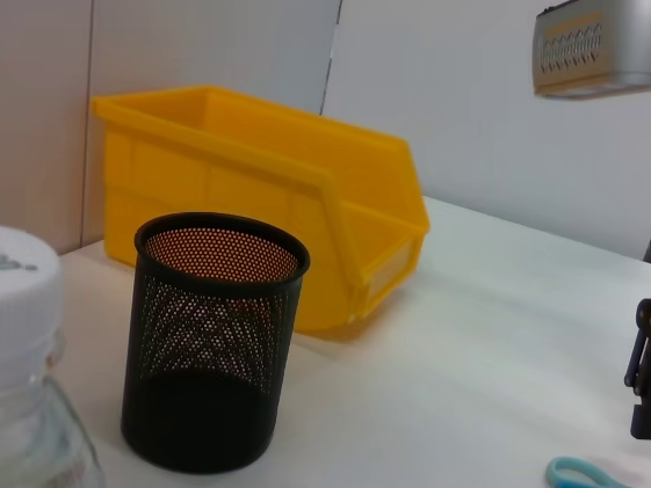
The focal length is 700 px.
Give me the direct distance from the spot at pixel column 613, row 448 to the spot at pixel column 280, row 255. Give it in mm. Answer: about 231mm
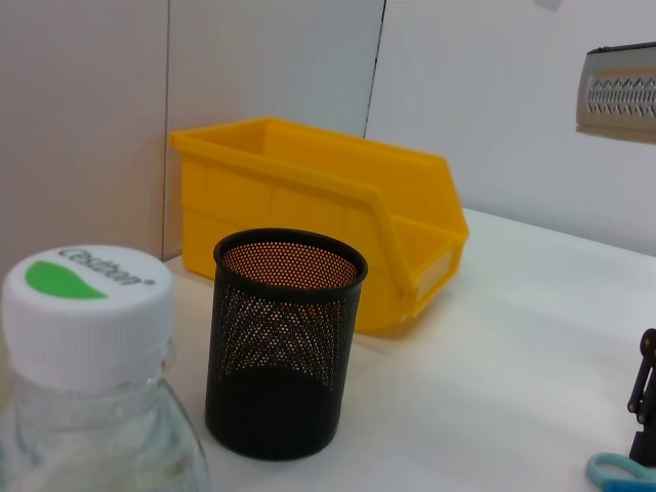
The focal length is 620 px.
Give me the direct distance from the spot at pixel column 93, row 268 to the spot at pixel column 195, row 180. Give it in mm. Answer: about 375mm
